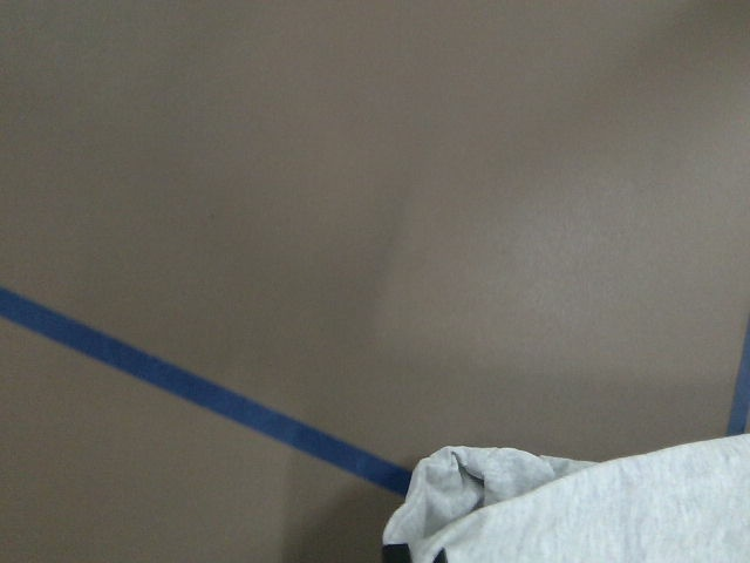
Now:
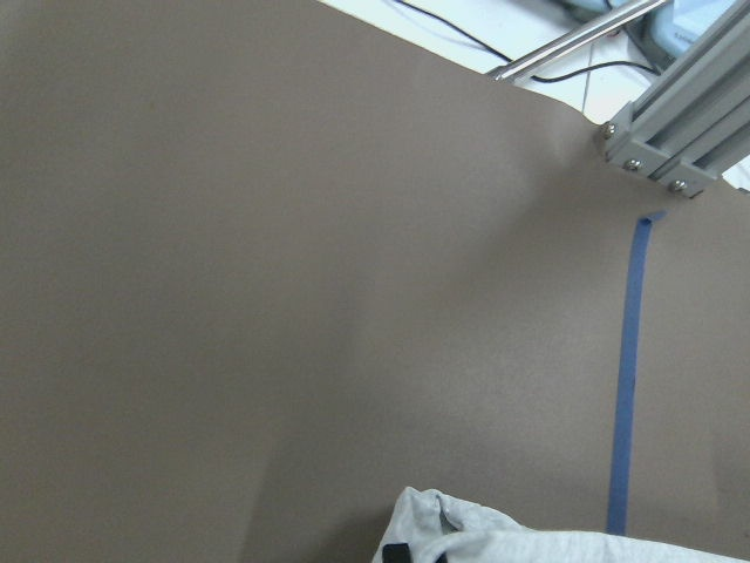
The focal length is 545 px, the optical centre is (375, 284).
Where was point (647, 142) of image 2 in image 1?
out of view
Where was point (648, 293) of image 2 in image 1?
out of view
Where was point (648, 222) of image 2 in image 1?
out of view
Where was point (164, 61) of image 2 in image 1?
out of view
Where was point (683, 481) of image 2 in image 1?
out of view
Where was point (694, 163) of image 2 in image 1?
out of view
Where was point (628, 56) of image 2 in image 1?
out of view
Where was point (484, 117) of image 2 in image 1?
out of view
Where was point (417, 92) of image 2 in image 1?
out of view
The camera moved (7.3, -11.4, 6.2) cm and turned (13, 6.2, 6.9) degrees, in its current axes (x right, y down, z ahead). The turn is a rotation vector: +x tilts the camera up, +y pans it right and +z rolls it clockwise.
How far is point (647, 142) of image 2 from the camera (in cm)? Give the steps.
In image 1: out of view, so can't triangulate
Depth by eye ≈ 30.8 cm
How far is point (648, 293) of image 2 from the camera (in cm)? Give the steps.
In image 1: out of view, so can't triangulate
Depth by eye ≈ 30.6 cm
